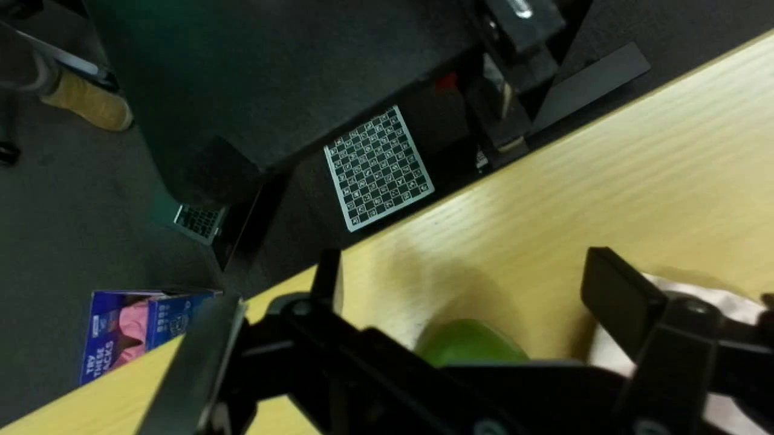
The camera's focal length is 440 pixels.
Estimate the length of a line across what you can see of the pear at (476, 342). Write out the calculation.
Physical span ≈ 5.5 cm
Edges: (417, 344), (512, 341)
Span in pixels = √((512 − 417)² + (344 − 341)²) = 95 px
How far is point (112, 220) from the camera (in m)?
1.205
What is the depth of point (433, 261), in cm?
26.4
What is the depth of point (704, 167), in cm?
24.1
